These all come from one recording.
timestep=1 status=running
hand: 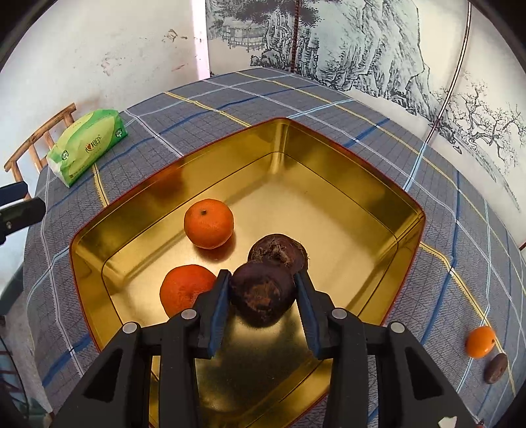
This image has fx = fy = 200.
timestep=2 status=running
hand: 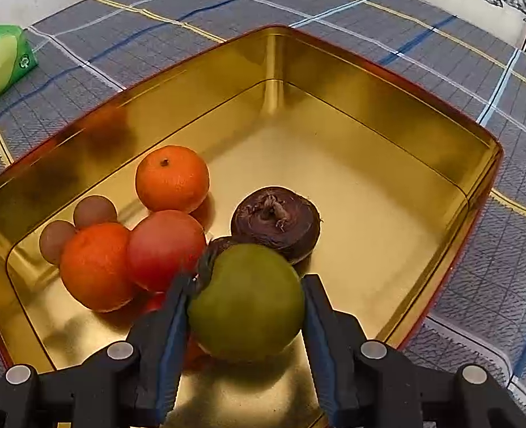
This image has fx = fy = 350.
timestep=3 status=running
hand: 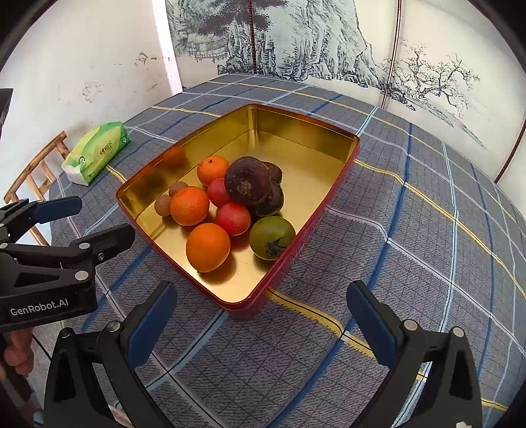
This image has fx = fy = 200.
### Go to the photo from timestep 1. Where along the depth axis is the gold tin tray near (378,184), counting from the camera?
15.9 centimeters

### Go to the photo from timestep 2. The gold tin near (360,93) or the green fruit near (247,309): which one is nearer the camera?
the green fruit

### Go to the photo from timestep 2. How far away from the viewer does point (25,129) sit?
22.8 centimeters

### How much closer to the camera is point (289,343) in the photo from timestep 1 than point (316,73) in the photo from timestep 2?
10.5 centimeters

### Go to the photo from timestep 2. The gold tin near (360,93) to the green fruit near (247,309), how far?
17.0 centimeters

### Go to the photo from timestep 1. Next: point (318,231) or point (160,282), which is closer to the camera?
point (160,282)

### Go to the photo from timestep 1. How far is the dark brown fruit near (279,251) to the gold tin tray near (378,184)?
11.2 centimeters

